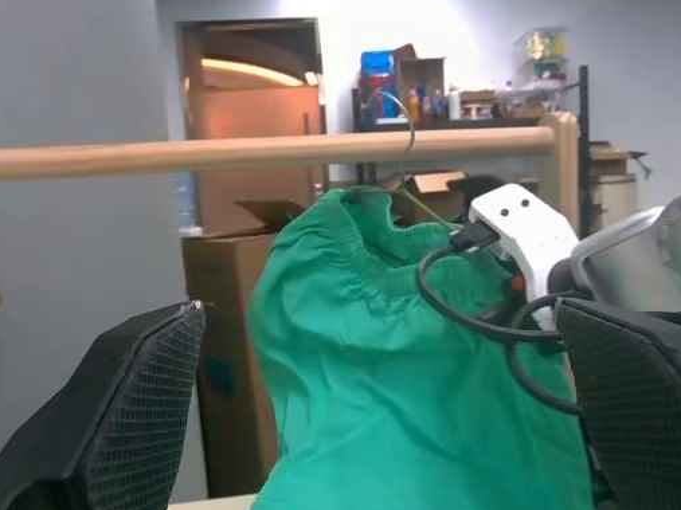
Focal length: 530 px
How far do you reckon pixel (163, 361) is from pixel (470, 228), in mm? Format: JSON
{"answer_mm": 281}
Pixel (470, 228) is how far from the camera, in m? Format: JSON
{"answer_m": 0.338}
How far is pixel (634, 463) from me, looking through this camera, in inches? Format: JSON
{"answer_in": 3.1}
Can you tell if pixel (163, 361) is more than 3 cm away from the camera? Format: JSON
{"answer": true}
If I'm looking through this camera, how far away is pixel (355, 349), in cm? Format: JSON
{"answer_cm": 36.9}
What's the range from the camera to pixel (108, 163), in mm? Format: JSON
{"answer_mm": 472}
